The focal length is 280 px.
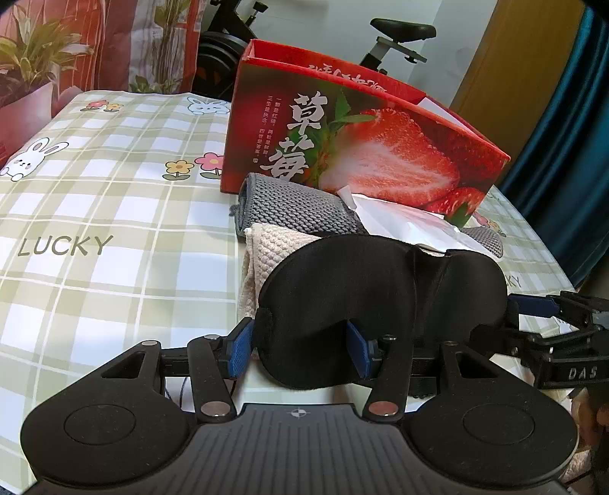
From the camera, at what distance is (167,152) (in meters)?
0.288

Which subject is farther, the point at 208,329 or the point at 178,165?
the point at 178,165

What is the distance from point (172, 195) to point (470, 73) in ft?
2.929

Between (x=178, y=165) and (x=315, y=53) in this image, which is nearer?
(x=178, y=165)

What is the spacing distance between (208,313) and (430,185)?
0.253 m

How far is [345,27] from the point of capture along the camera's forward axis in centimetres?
97.8

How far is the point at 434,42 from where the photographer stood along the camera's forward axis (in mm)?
886

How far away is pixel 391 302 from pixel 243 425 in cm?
13.4

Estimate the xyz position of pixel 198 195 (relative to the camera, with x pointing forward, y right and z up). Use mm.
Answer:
(252, -95, 58)

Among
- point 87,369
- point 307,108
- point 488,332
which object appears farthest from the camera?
point 307,108

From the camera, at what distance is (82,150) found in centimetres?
25.1

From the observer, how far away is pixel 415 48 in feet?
3.294

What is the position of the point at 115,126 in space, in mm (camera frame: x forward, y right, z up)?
(300, -252, 179)

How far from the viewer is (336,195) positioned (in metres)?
0.279

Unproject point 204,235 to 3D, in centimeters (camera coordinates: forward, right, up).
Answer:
(22.1, -7.6, 1.7)

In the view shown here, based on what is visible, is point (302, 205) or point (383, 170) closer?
point (302, 205)

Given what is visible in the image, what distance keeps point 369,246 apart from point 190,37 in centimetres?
97.8

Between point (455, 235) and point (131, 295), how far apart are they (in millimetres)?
284

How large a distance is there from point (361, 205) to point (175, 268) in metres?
0.170

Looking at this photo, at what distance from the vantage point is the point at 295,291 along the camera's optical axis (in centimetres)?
14.2

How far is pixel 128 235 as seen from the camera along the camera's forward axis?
19.7cm

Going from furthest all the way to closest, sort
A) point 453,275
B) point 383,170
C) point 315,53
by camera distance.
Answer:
point 315,53
point 383,170
point 453,275

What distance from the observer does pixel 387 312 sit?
167 mm
